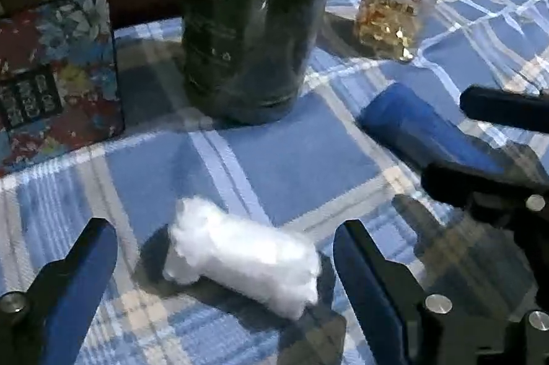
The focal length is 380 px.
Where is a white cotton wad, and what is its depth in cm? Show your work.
Pixel: (265, 263)
Edge pixels: (234, 291), (257, 222)
Apparent size = sqrt((257 - 234)^2 + (291 - 222)^2) = 73 px
True size ≈ 2.1 cm
Distance = focal length * true size / apparent size = 380 * 2.1 / 73 = 10.9 cm
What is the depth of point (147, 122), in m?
0.156
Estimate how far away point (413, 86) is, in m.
0.191
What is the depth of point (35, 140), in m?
0.128
